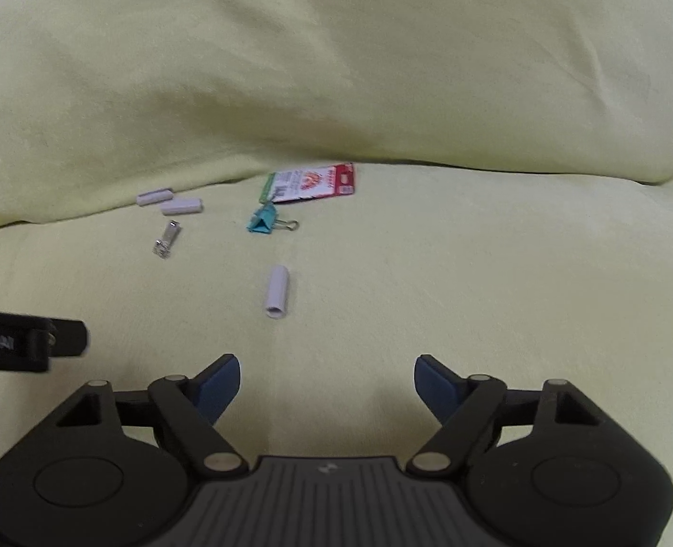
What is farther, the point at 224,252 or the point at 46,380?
the point at 224,252

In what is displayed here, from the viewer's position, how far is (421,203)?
1.205 ft

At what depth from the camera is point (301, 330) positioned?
25.5cm

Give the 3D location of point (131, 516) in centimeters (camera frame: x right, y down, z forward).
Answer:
(-3.3, 3.8, 4.1)

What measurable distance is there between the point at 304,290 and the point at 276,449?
0.130 metres

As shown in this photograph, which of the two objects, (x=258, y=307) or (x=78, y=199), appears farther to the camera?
(x=78, y=199)

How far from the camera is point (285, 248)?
0.326 m

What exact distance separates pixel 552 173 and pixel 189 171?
18.19 inches

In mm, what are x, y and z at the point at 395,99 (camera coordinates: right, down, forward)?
(65, -192, 363)

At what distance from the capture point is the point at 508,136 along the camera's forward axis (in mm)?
371

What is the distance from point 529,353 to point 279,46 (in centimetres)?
37.5

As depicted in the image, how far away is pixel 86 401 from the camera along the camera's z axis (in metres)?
0.074

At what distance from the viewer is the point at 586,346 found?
222 mm

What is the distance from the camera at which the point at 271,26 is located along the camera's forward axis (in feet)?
1.048

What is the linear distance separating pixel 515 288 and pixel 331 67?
288 mm

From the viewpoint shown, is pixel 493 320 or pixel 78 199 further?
pixel 78 199

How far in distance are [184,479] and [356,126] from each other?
397 millimetres

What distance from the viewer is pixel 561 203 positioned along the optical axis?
0.357 meters

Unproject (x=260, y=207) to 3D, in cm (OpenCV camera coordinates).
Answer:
(-8.3, -7.2, 38.2)

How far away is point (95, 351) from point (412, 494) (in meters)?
0.285

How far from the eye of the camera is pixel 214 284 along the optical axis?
29.5cm
